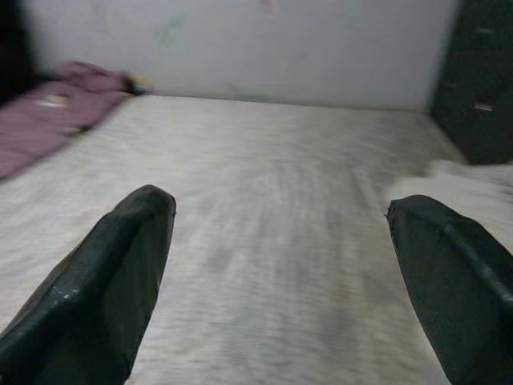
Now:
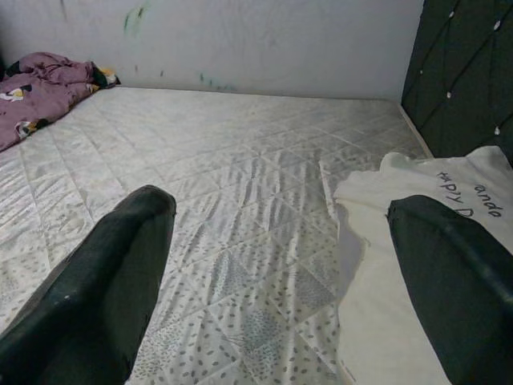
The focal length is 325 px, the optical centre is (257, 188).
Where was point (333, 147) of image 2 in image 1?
[367, 155]
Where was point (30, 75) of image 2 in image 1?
[66, 83]
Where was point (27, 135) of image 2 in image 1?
[68, 139]
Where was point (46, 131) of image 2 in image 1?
[86, 136]
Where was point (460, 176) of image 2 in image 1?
out of view
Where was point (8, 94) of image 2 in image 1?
[47, 101]
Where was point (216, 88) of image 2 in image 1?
[246, 97]
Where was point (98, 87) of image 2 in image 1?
[130, 95]
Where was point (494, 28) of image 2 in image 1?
out of view
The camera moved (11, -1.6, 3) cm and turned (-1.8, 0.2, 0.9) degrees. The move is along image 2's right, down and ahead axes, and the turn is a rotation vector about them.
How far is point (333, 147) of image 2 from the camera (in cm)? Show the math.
Match in image 1: (367, 155)
Lens distortion: small
Corrected for the turn = (367, 155) rotated by (1.8, -0.2, -0.9) degrees = (366, 143)
Disparity in x = 366 − 333 = 33 px
Pixels from centre = 366 − 257 = 109 px
Depth = (focal length × move right − pixels from centre × move ahead) / disparity = (325 × 11 − 109 × 3) / 33 = (3575 − 327) / 33 = 3248 / 33 = 98.4 cm
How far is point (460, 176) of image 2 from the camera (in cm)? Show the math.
Match in image 1: out of view, so can't triangulate
Depth by eye ≈ 52.4 cm
